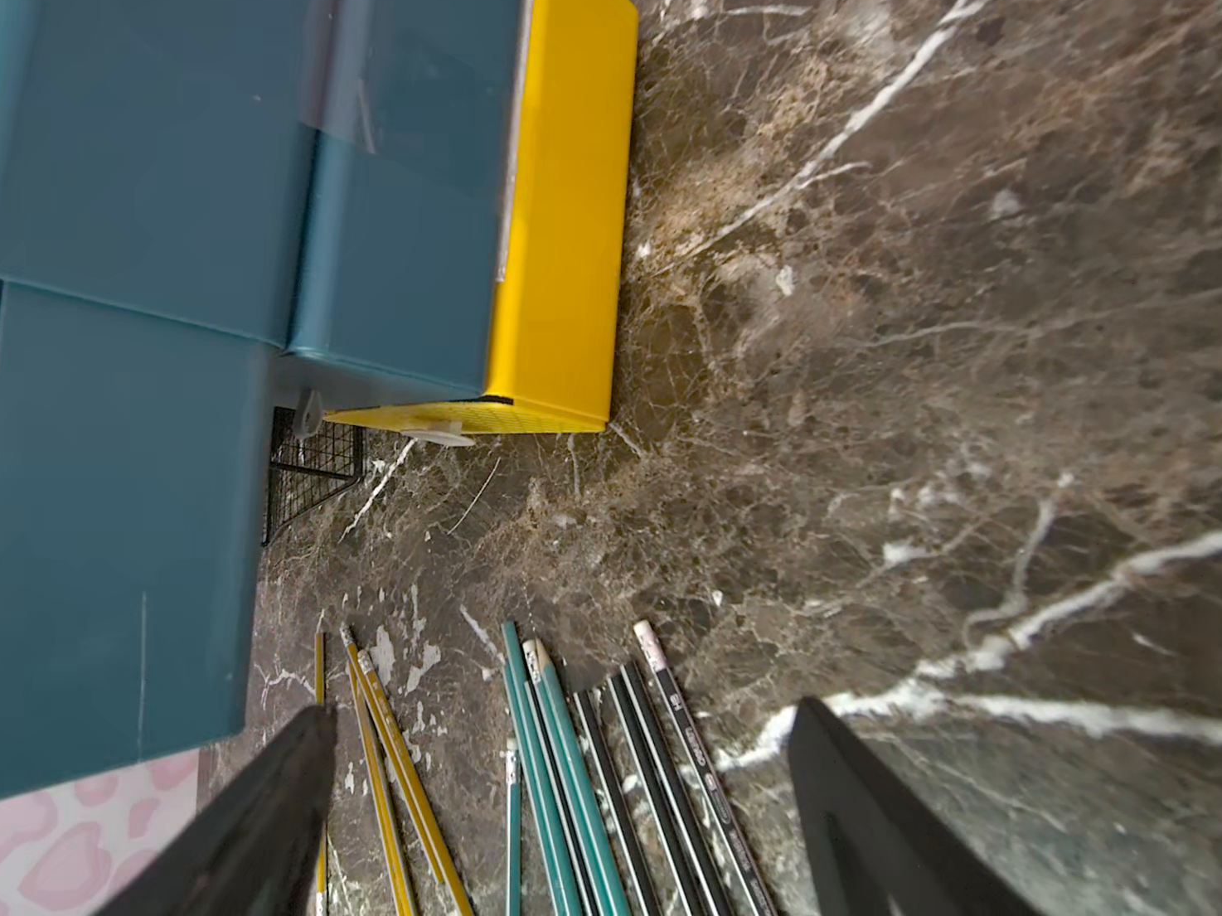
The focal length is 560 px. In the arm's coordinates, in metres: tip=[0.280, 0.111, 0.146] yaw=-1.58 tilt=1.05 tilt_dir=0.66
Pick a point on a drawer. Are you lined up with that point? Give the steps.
Drawer: pixel (147, 138)
Spot straight below the gripper: (854, 671)
Gap right in the picture ≈ -0.079 m
Gap up in the picture ≈ 0.126 m
Picture right, in the arm's axes = (cos(yaw), sin(yaw)) = (cos(-1.58), sin(-1.58)) = (-0.009, -1.000)
Picture up, in the arm's axes = (-sin(yaw), cos(yaw)) = (1.000, -0.009)
Move = gap right × picture right + gap up × picture up = -0.079 × (-0.009, -1.000) + 0.126 × (1.000, -0.009) = (0.127, 0.078) m
Target = tip + move = (0.280, 0.111) + (0.127, 0.078) = (0.407, 0.189) m
Distance to move = √(0.127² + 0.078²) = 0.149 m
Lined up (within 0.02 m)? 0.149 ≥ 0.02, so no
